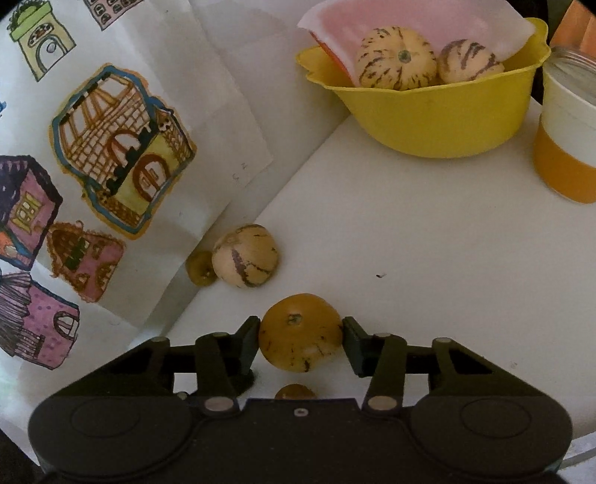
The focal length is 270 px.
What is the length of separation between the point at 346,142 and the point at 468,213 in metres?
0.142

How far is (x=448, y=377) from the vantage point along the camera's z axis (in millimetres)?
62

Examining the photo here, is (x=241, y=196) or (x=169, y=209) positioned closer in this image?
(x=169, y=209)

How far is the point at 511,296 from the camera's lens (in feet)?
0.442

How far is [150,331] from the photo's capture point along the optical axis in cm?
21.0

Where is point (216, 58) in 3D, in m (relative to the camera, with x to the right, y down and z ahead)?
(-0.062, -0.145, 0.159)

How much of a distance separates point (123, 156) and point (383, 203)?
0.188 m

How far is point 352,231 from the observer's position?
0.673ft

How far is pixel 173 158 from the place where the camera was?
16.7 cm

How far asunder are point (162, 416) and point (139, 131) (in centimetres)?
16.5

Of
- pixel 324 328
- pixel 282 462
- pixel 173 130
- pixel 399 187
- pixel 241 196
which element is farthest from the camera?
pixel 241 196

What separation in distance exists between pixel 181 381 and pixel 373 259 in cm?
17.4

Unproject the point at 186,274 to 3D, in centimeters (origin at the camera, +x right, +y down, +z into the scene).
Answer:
(-9.6, 1.5, 21.9)

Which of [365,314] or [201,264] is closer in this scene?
[365,314]

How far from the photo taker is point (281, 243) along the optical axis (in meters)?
0.225

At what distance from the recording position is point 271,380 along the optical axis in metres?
0.169

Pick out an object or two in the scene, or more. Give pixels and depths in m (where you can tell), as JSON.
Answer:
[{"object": "orange-and-white container", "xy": [566, 149]}, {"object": "small brownish fruit", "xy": [295, 392], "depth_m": 0.128}, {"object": "yellow bowl", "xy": [428, 123], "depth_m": 0.154}, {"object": "orange striped fruit", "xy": [300, 333], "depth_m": 0.124}, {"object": "pale striped fruit", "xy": [246, 256], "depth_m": 0.185}, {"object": "white table", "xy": [428, 261], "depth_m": 0.170}]

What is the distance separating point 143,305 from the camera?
0.184 m
